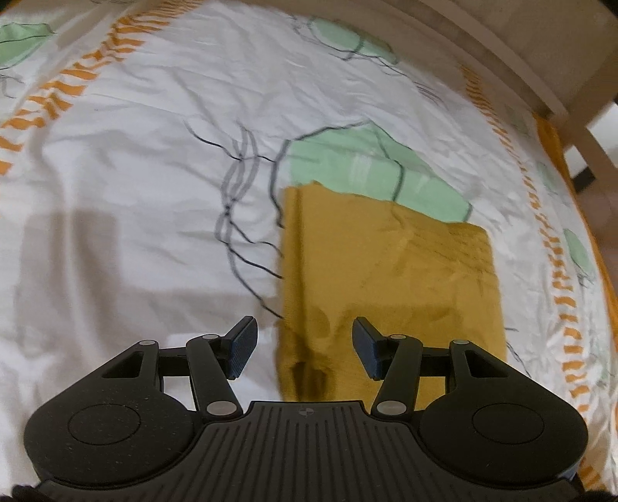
From the camera, how far is the surface at (497, 257)? A rough figure will do. Use a full sentence. The depth of the surface at (497, 257) is 12 inches.
how far the surface at (437, 111) from the surface at (300, 32)
A rough figure will do. Use a full sentence. The distance separating the surface at (437, 111) and the surface at (300, 32) is roughly 13 inches.
Which of the surface at (145, 455) and the surface at (363, 87) is the camera farther from? Use a full sentence. Of the surface at (145, 455) and the surface at (363, 87), the camera is farther from the surface at (363, 87).
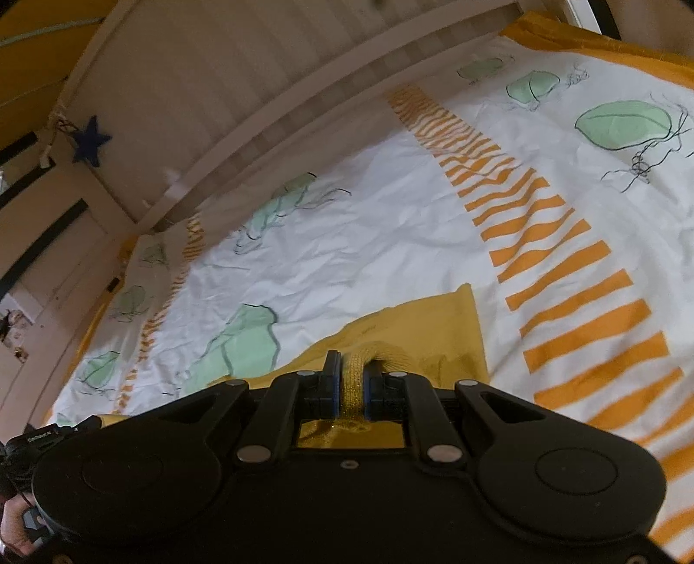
From the camera, how far is the surface at (353, 24)? A rough figure will do. Use a full sentence. The depth of the surface at (353, 24) is 30 inches.
how far the surface at (482, 356) from the surface at (268, 326)
A rough figure will do. Use a full sentence. The distance separating the surface at (482, 356) and the surface at (268, 326) is roughly 10 inches.
Which of the surface at (482, 356) and the surface at (268, 326) is the camera farther from? Use a full sentence. Of the surface at (482, 356) and the surface at (268, 326), the camera is farther from the surface at (268, 326).
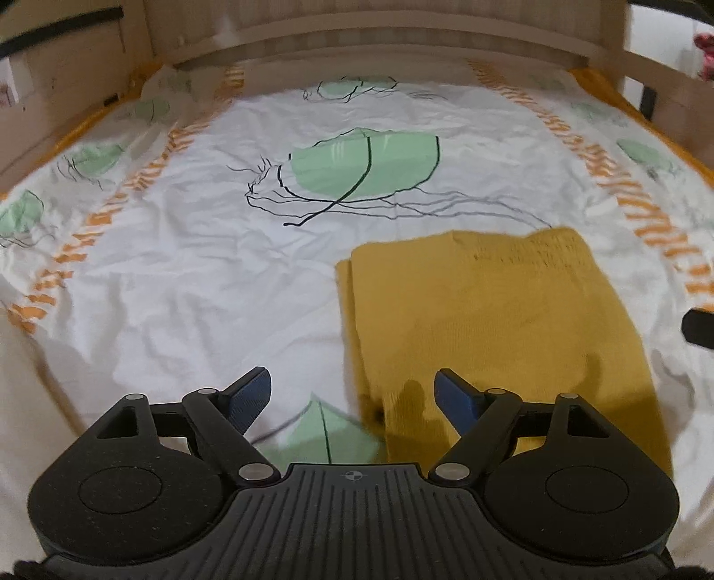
From the camera, how far is the surface at (328, 80)? A rough figure will do. Use a full sentence. The depth of the surface at (328, 80) is 33 inches.
how far the surface at (140, 191) from the surface at (213, 431)
A rough figure will do. Use a full sentence. The distance separating the surface at (140, 191) and the surface at (213, 431) is roughly 22 inches.
Which of the surface at (140, 191) and the surface at (213, 431) is the camera farther from? Use a full sentence. Of the surface at (140, 191) and the surface at (213, 431), the camera is farther from the surface at (140, 191).
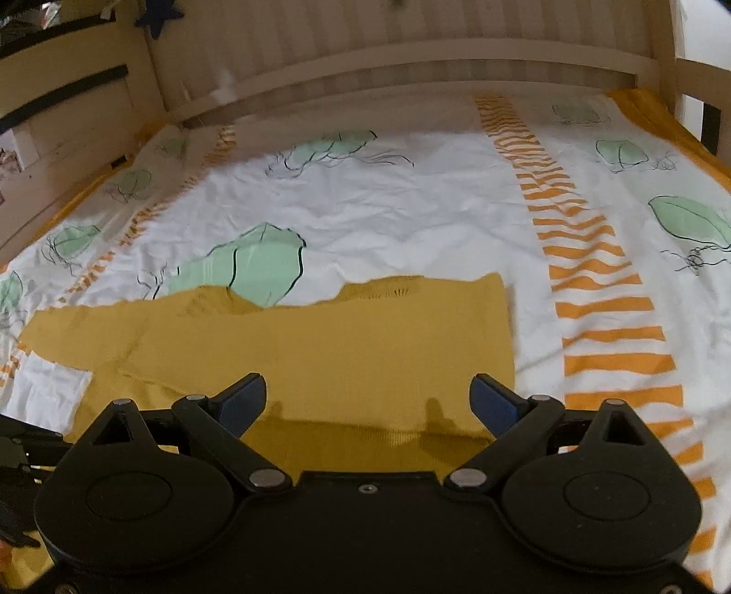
From the camera, how far is the surface at (103, 189)? A rough figure will do. Use a full sentence. The depth of the surface at (103, 189) is 30 inches.
how far the surface at (557, 190) from the surface at (296, 194)
A rough figure will do. Use a full sentence. The distance separating the surface at (557, 190) and the surface at (296, 194) is roughly 16 inches.
Which of the surface at (269, 319) and the surface at (304, 154) is the camera farther from? Use a full sentence. Of the surface at (269, 319) and the surface at (304, 154), the camera is farther from the surface at (304, 154).
